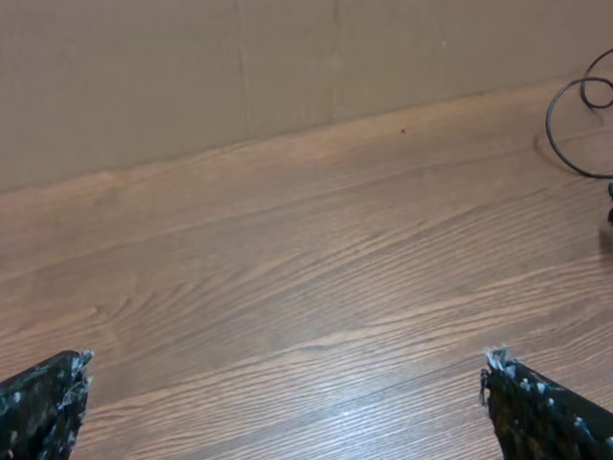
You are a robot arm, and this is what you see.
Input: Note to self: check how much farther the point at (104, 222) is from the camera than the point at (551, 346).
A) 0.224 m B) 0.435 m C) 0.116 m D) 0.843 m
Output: C)
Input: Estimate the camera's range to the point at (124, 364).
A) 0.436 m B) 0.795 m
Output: A)
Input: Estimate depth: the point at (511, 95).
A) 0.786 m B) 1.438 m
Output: A)
